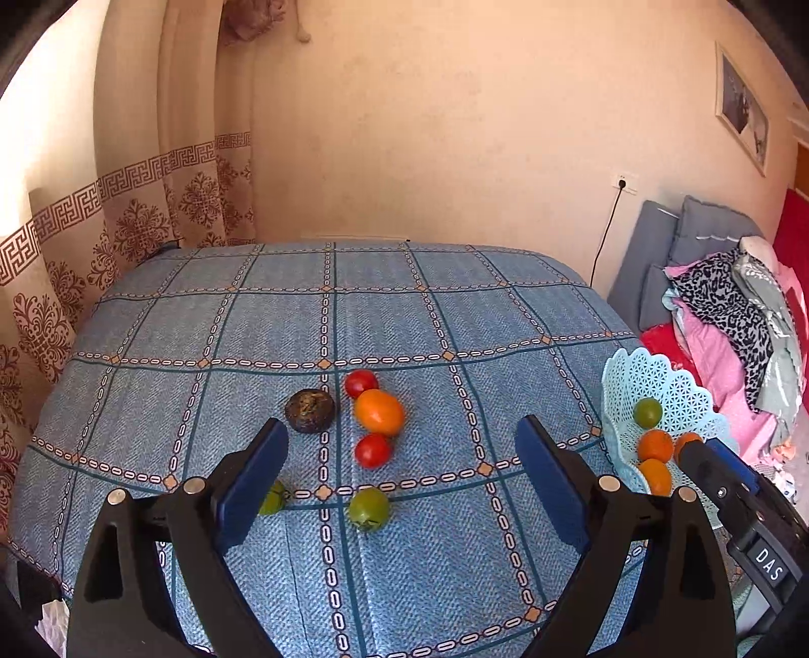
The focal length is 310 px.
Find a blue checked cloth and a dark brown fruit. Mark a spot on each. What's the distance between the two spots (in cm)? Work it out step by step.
Blue checked cloth: at (152, 384), depth: about 23.2 cm
Dark brown fruit: at (310, 410), depth: about 22.9 cm
Difference across the image: about 17.6 cm
Depth difference = 23.2 - 22.9 = 0.3 cm
Distance = sqrt(difference across the image^2 + depth difference^2) = sqrt(17.6^2 + 0.3^2) = 17.6 cm
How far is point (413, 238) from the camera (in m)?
1.147
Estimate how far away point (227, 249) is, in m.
0.466
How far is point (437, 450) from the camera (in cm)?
23.7
